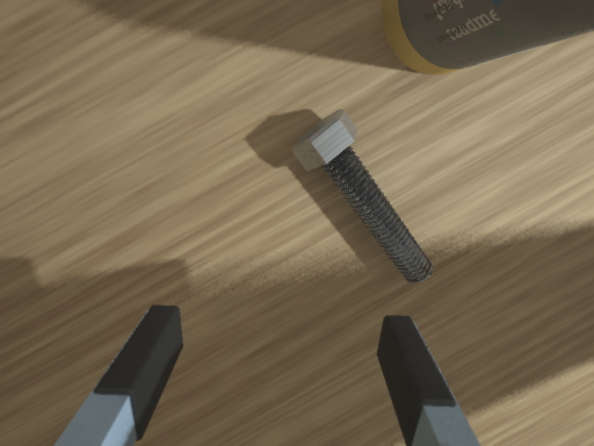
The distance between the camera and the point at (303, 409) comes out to 19.2 centimetres.
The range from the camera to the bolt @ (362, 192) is 14.0 centimetres.
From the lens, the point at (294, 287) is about 16.8 centimetres away.
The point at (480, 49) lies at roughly 10.8 centimetres from the camera.
